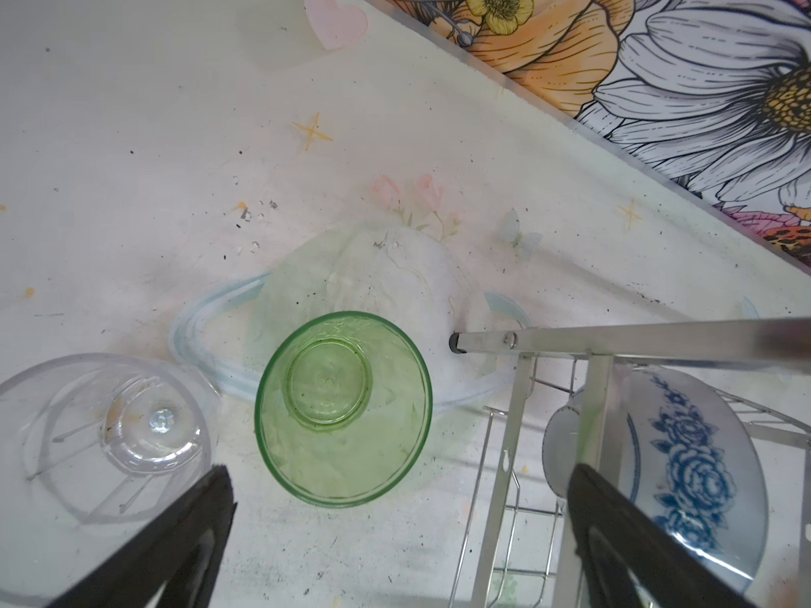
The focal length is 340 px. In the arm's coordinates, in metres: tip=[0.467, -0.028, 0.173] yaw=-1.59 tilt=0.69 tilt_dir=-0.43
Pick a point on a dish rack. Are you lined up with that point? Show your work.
Dish rack: pixel (713, 338)
Going straight down, the gripper lands at: (329, 404)
Offset right in the image ≈ 0.098 m
Offset up in the image ≈ 0.038 m
Image right, in the arm's axes = (cos(yaw), sin(yaw)) = (cos(-1.59), sin(-1.59)) = (-0.019, -1.000)
Image up, in the arm's axes = (-sin(yaw), cos(yaw)) = (1.000, -0.019)
Move = offset right × image right + offset up × image up = 0.098 × (-0.019, -1.000) + 0.038 × (1.000, -0.019) = (0.036, -0.099) m
Target = tip + move = (0.467, -0.028) + (0.036, -0.099) = (0.503, -0.127) m
Distance to move = √(0.036² + (-0.099)²) = 0.105 m
Lined up (within 0.02 m)? 0.105 ≥ 0.02, so no
